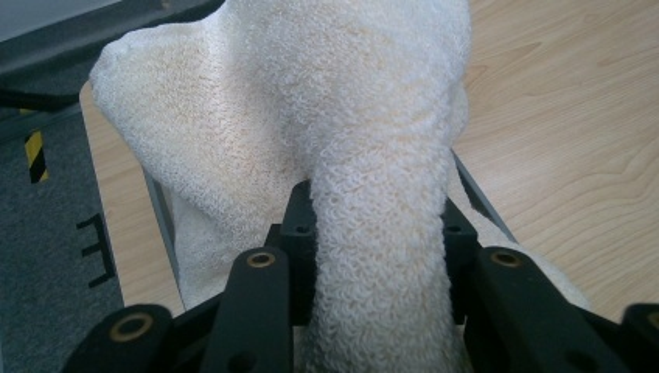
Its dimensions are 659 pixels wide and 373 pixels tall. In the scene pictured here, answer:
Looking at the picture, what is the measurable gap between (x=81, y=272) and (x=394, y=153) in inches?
42.86

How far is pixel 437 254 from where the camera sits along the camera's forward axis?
0.076 metres

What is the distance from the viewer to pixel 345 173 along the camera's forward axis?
84mm

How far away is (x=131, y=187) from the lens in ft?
1.061

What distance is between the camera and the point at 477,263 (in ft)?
0.236

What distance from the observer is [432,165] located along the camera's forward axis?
8.3 cm

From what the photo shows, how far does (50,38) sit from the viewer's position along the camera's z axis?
114.3 cm

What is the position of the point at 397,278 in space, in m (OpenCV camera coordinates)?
(0.014, 0.020, 0.073)

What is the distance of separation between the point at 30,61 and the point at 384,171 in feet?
5.077

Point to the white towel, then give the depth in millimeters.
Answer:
(373, 257), 75 millimeters

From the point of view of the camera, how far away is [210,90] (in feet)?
0.447

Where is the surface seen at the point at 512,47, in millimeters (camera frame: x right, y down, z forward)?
(201, -154, 370)

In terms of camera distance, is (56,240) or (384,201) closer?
(384,201)

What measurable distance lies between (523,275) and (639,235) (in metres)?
0.322

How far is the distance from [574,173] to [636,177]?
0.055 meters

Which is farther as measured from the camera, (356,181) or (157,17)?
(157,17)

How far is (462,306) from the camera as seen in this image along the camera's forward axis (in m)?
0.078

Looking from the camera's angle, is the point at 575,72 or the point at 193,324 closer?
the point at 193,324
